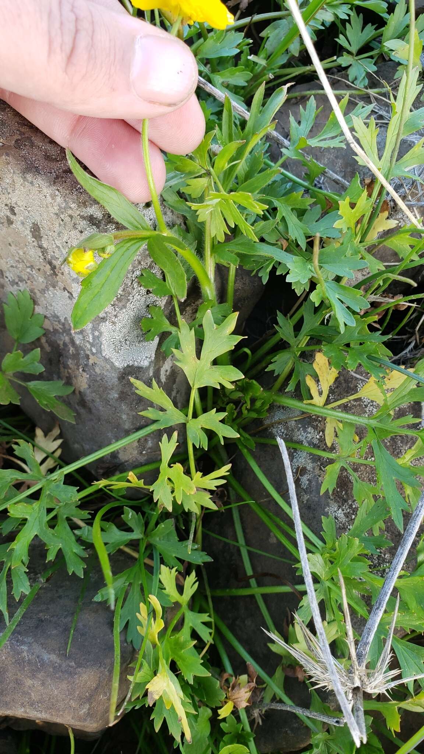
Which is closer to the camera if you compare the thin green grass stem seen at (86, 461) and the hairy stem seen at (150, 176)?

hairy stem

What's the distance from my viewpoint to the green plant stem seen at (336, 415), in centimetres? Number only.

18.3

